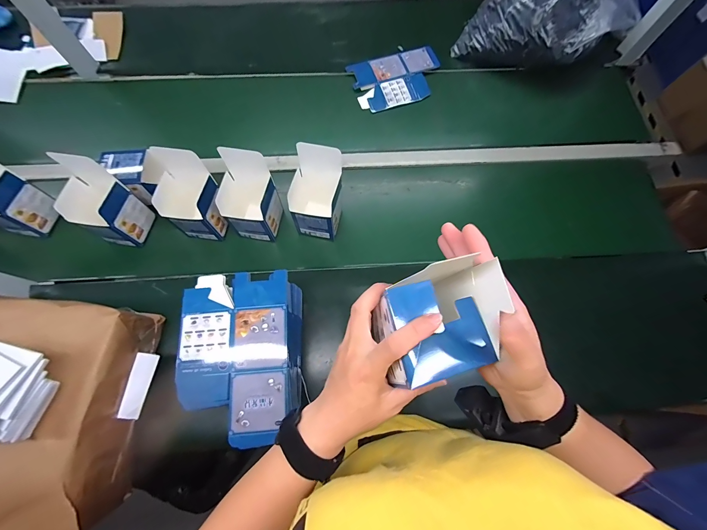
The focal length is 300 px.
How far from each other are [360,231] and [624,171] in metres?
0.641

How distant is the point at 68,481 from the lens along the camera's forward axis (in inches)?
15.79

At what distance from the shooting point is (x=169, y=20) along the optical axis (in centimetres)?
82.8

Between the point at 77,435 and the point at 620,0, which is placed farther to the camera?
the point at 620,0

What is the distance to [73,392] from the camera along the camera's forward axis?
43.6cm

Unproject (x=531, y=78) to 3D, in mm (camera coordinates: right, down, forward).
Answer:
(502, -526, 840)

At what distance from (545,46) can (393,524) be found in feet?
3.088

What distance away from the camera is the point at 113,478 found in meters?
0.456

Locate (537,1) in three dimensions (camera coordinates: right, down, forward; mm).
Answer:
(411, -588, 665)

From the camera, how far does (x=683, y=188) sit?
38.57 inches

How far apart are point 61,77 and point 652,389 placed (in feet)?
5.715

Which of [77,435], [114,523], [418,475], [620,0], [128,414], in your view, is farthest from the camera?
[114,523]

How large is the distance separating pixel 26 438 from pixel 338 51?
3.192 feet

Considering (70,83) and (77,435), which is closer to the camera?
(77,435)

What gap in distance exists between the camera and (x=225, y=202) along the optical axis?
60.3 centimetres

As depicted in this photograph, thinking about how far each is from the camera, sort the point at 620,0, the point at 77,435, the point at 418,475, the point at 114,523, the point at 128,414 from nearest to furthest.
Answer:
the point at 418,475, the point at 77,435, the point at 128,414, the point at 620,0, the point at 114,523

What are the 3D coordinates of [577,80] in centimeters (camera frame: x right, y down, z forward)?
(59.9, -49.4, 79.6)

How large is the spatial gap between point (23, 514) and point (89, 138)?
757 mm

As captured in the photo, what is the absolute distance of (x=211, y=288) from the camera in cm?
45.9

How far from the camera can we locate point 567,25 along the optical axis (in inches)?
26.86

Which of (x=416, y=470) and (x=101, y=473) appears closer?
(x=416, y=470)

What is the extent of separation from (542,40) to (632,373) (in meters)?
0.914

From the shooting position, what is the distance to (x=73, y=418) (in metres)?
0.423
